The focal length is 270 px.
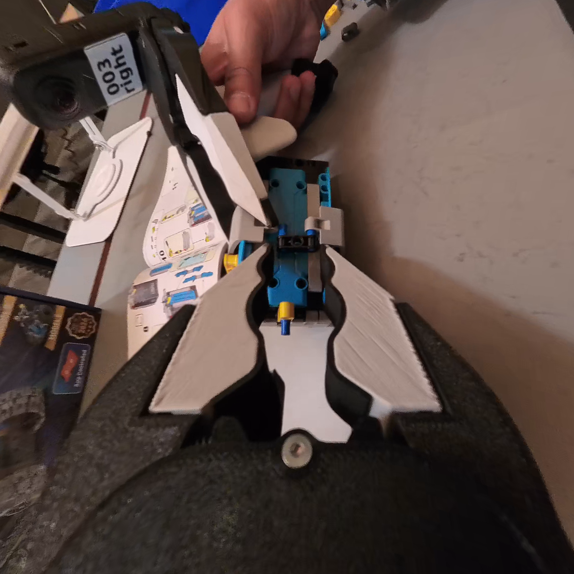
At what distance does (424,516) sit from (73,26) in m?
0.272

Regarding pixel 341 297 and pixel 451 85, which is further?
pixel 451 85

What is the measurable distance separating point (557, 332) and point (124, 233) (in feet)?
1.489

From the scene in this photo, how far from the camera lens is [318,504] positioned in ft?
0.153

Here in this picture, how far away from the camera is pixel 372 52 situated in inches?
8.89

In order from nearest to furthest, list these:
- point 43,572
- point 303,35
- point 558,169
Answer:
point 43,572, point 558,169, point 303,35

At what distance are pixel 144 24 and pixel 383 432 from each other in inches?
9.44

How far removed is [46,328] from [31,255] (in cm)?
173.9

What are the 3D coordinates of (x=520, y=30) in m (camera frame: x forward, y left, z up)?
(0.160, -0.152, 0.166)

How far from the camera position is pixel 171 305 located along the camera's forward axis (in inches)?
10.27

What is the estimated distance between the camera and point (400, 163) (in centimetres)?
18.4

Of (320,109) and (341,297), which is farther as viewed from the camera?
(320,109)

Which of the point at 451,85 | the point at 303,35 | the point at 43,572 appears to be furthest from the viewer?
the point at 303,35

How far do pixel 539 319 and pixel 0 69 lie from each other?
30.3 cm

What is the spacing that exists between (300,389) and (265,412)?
0.091 ft

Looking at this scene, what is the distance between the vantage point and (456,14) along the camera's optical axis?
18.9 cm

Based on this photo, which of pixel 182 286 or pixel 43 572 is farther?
pixel 182 286

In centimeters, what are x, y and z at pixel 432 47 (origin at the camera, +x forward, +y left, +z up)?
(19.3, -11.2, 18.3)

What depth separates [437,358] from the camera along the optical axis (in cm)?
7.4

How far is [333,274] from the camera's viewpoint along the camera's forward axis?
11.1cm

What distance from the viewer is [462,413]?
0.201 ft

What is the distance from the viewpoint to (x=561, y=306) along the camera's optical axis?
0.397 feet

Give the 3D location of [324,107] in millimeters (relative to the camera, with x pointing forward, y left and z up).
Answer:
(241, -36, 167)
